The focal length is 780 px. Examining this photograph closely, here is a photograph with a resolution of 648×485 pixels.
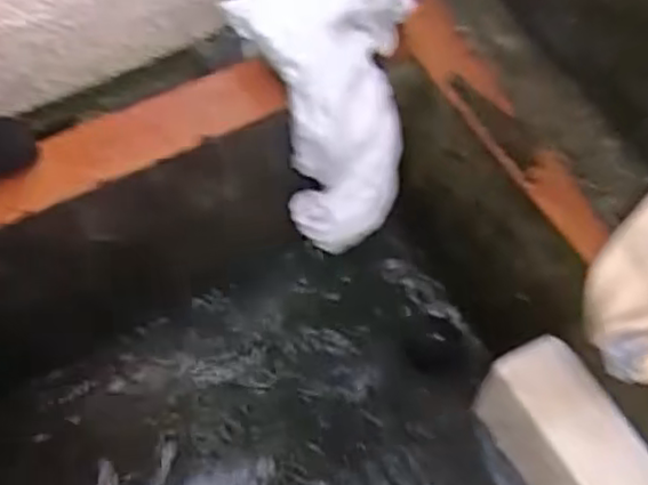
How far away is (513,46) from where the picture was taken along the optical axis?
26.45 inches

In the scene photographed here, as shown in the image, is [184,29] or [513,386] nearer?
[513,386]

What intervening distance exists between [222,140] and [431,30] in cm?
24.2

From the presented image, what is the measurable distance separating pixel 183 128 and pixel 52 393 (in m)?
0.286

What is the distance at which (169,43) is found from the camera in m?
1.507

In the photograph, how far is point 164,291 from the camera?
724 millimetres

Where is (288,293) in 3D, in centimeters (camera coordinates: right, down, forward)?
(-3.6, 5.2, 78.1)

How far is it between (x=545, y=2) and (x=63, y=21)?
1.079 metres

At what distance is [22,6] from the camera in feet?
4.731

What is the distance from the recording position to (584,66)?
2.022 feet

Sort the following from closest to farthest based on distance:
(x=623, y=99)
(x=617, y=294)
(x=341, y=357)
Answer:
1. (x=617, y=294)
2. (x=623, y=99)
3. (x=341, y=357)

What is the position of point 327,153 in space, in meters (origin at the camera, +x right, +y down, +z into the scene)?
(0.002, -0.070, 0.624)

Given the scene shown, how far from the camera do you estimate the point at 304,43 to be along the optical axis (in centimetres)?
60.0

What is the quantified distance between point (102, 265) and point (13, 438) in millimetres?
198

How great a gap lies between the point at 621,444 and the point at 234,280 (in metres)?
0.383

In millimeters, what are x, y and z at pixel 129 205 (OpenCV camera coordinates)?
(-150, -28, 598)

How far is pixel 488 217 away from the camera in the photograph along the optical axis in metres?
0.665

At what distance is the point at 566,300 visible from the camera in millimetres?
615

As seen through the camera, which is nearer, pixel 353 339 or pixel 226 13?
pixel 226 13

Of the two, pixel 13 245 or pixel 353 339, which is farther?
pixel 353 339

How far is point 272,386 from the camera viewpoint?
739 millimetres

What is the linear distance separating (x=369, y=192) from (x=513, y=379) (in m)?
0.188

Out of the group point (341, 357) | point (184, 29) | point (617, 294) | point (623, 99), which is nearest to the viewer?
point (617, 294)
